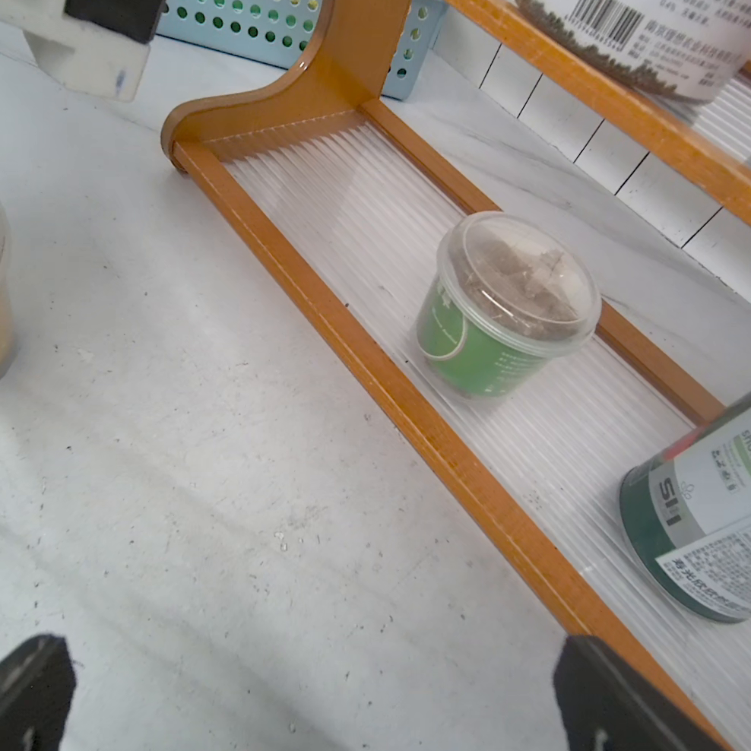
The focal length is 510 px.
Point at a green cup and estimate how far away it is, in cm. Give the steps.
Location: (514, 303)
Edge pixels: (439, 249), (550, 360)
Size in the image = sqrt((550 - 439)^2 + (360 - 249)^2) = 157 px
Real size: about 6.9 cm
Depth = focal length * real size / size in the image = 510 * 6.9 / 157 = 22.4 cm
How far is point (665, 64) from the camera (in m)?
0.17
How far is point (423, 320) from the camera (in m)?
0.27
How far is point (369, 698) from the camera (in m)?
0.20
